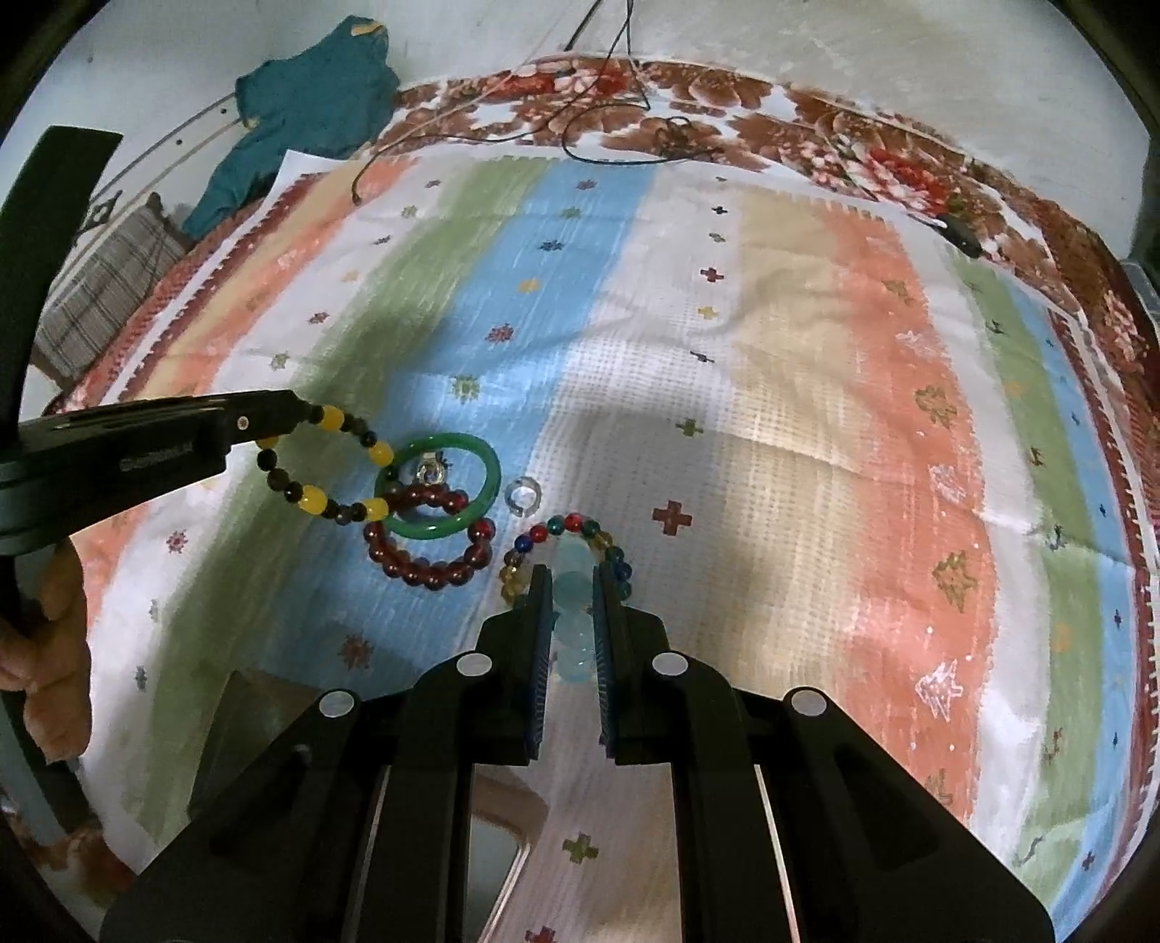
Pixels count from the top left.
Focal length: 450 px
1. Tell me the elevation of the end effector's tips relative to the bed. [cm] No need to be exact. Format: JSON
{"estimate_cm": 8}
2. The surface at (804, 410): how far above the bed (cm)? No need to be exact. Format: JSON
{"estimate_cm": 0}
